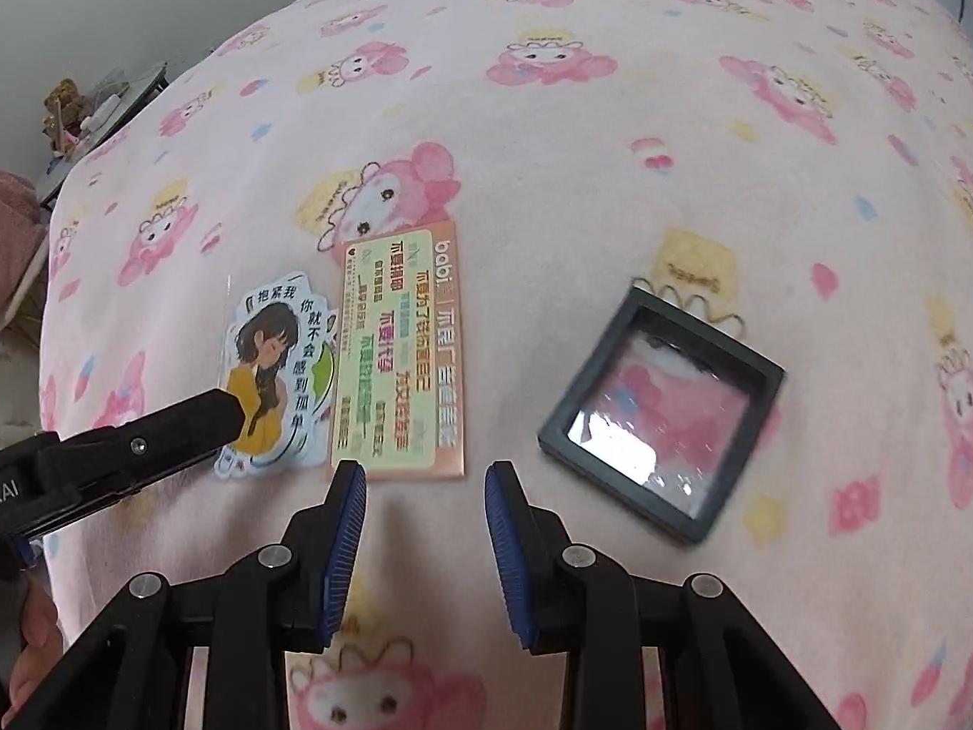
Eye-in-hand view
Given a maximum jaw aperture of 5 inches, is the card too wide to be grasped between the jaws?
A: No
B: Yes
A: No

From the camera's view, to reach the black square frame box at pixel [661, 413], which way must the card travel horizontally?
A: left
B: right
B: right

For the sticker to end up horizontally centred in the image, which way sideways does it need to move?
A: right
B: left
A: right

